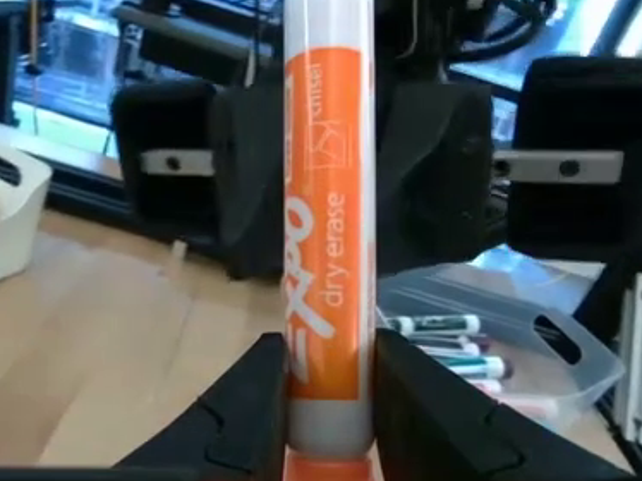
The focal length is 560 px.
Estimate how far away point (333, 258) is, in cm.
9.8
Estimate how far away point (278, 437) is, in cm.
8.5
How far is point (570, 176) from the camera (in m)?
0.178
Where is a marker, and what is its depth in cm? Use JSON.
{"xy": [328, 287], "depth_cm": 9.7}
